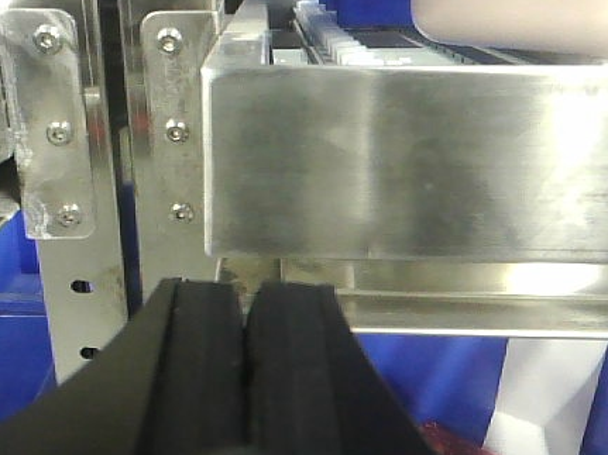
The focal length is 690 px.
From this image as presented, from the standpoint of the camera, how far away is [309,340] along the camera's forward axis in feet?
0.309

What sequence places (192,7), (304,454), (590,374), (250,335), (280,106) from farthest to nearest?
(590,374) > (192,7) > (280,106) > (250,335) > (304,454)

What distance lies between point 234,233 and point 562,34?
0.877ft

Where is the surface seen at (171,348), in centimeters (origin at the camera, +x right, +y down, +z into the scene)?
(-1.7, 1.6, 9.0)

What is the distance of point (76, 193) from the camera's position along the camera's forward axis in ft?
1.176

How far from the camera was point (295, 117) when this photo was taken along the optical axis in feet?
0.729

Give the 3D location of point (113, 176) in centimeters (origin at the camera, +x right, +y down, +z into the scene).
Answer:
(-10.0, -2.6, 35.6)

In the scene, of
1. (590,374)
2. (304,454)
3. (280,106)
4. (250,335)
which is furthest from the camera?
(590,374)

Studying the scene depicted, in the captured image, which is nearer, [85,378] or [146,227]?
[85,378]

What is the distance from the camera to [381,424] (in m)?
0.078

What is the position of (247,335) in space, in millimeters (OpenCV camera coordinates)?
(-8, 15, 97)

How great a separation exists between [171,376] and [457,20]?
409 millimetres

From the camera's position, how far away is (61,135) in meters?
0.342

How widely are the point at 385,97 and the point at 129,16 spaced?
156mm

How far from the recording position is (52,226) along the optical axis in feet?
1.200

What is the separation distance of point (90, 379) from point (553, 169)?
191 mm

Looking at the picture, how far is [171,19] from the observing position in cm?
32.0

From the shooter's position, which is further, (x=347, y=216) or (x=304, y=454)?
(x=347, y=216)

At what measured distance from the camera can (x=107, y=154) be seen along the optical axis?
1.149 feet

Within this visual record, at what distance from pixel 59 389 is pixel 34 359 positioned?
856 mm

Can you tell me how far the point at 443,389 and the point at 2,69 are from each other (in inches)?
28.11

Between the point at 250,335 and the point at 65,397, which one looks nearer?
the point at 65,397

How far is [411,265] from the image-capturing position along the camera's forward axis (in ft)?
0.885
